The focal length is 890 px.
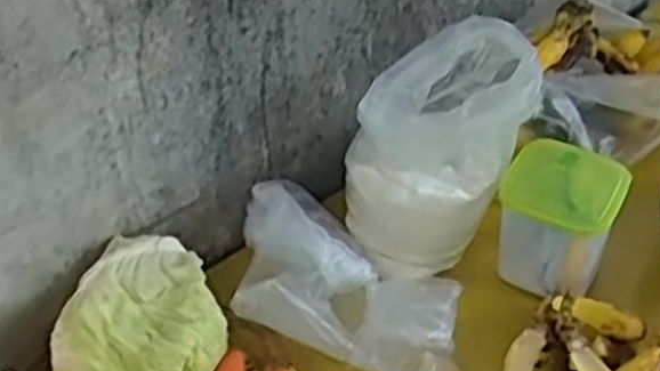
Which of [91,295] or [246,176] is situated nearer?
[91,295]

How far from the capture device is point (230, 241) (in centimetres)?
81.4

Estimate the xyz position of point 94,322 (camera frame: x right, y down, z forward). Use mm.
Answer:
(-164, 96, 659)

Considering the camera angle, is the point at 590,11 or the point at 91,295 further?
the point at 590,11

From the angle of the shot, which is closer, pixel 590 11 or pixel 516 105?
pixel 516 105

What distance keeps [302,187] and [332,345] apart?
0.607 ft

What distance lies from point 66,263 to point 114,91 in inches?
5.86

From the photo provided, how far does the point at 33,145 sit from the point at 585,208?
1.355 ft

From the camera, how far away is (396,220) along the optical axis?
29.95 inches

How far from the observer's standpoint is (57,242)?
0.693m

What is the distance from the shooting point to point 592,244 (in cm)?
72.3

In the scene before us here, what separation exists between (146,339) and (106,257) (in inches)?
2.99

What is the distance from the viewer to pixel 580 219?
0.695 m

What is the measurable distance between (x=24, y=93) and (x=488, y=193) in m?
0.358

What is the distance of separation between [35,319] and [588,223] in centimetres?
43.3

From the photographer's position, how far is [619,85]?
2.683 ft

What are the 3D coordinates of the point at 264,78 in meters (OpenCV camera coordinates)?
(-0.052, -0.088, 0.735)

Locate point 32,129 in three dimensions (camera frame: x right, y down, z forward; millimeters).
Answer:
(-194, -38, 616)

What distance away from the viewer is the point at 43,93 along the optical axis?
0.607 metres

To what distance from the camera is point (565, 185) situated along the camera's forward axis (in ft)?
2.356

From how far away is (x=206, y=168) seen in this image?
750 mm
